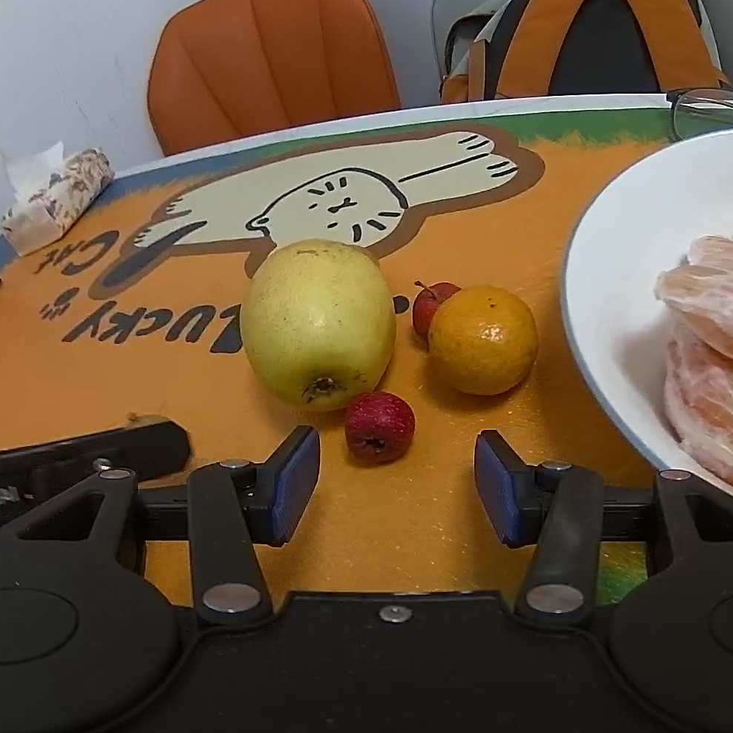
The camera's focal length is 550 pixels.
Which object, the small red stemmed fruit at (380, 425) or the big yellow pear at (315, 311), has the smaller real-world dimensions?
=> The small red stemmed fruit
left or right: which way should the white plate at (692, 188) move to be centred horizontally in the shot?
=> Left
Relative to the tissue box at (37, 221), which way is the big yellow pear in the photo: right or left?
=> Right
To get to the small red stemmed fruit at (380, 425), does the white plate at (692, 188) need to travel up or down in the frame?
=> Down
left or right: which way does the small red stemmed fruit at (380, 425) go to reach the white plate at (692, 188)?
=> Right
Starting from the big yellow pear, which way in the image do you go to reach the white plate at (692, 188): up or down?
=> Up
